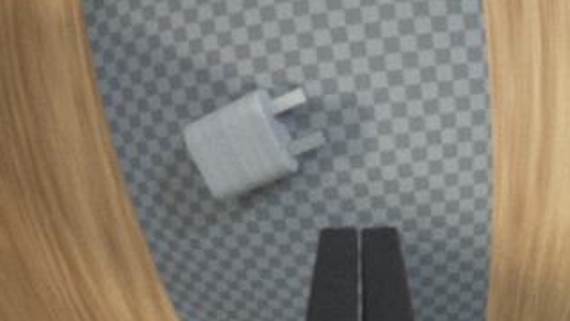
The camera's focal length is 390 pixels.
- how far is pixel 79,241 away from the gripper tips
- Pixel 79,241 is 0.222 m away.
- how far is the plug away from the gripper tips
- The plug is 0.075 m away.
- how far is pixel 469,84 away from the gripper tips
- Pixel 469,84 is 0.102 m away.
